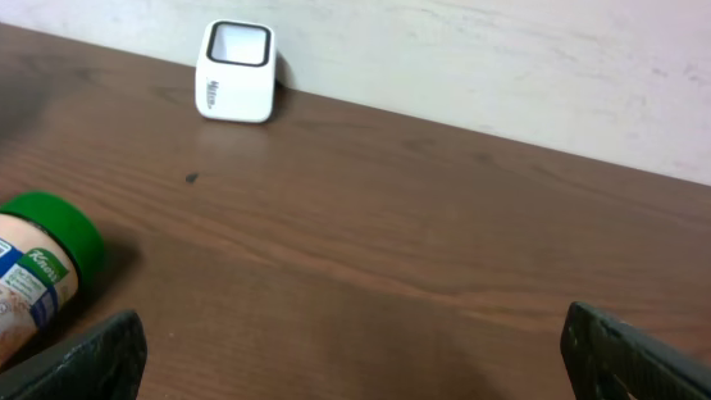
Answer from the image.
the point at column 572, row 9 further from lens than the point at column 172, row 310
(yes/no)
yes
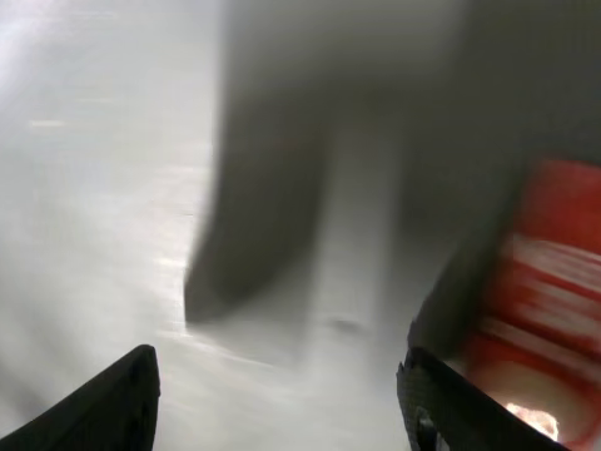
the point at column 410, row 434 further from lens than the point at column 341, row 402
(yes/no)
no
